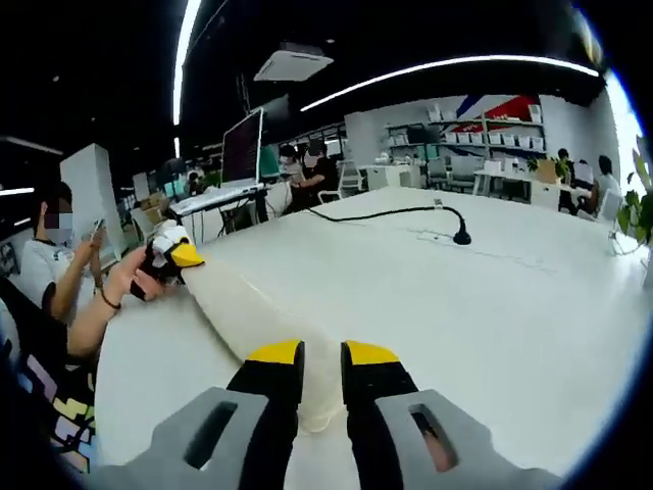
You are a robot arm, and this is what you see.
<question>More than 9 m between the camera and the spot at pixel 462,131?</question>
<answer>No</answer>
